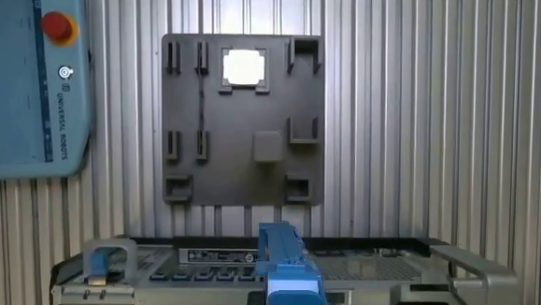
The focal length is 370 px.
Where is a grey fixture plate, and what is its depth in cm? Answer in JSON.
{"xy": [244, 185], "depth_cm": 47.6}
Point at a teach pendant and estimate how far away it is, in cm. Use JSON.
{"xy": [21, 65], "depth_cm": 43.2}
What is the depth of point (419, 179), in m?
0.483
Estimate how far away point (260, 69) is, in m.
0.454
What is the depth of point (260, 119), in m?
0.470
